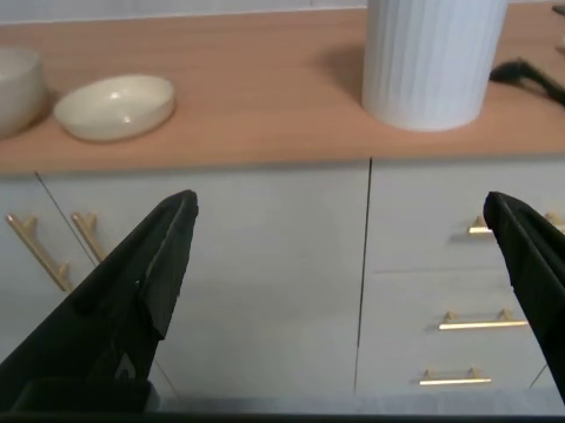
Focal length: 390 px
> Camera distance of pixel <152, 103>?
~43.8 centimeters
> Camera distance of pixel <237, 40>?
~59.9 centimeters
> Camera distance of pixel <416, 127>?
~35.2 centimeters
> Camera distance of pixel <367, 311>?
~55.0 centimeters
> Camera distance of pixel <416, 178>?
~38.3 centimeters
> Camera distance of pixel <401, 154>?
~34.5 centimeters
